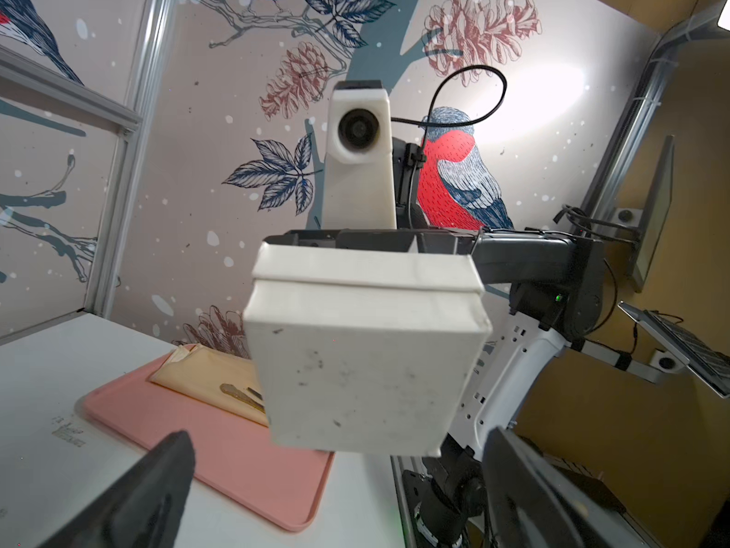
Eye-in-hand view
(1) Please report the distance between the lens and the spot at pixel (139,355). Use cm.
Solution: I'd say 58 cm.
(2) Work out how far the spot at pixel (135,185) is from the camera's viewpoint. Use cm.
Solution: I'd say 67 cm.
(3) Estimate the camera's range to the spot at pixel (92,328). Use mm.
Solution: About 596 mm.
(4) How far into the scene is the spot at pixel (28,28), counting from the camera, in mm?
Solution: Roughly 407 mm from the viewpoint.
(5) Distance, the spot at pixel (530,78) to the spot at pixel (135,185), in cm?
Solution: I get 90 cm.
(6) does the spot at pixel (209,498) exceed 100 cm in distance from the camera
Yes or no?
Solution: no
